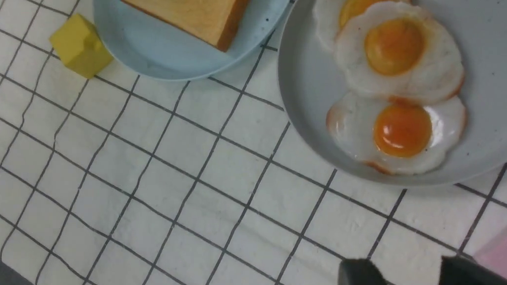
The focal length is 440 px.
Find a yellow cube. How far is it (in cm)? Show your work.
Pixel: (81, 45)
Edges: (62, 63), (96, 34)
Size in pixels = sqrt((96 - 62)^2 + (63 - 34)^2) = 45 px
Physical size ≈ 3.8 cm
Distance from the camera = focal length * physical size / size in pixels = 440 * 3.8 / 45 = 37.2 cm
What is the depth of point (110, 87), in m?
0.399
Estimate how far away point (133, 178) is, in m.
0.379
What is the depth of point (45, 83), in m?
0.426
